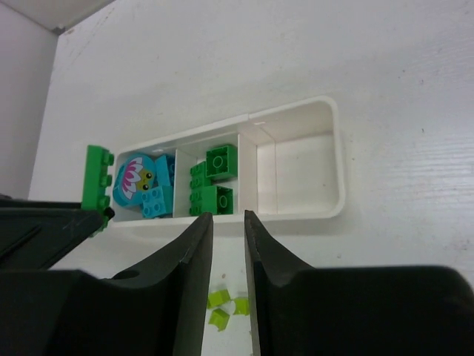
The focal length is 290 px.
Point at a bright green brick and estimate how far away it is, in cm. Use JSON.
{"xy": [221, 159], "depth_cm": 32.9}
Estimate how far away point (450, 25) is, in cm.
24.8
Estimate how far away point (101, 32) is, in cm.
57.8
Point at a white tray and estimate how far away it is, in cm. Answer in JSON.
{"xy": [290, 179], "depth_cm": 30.0}
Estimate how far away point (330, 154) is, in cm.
28.2
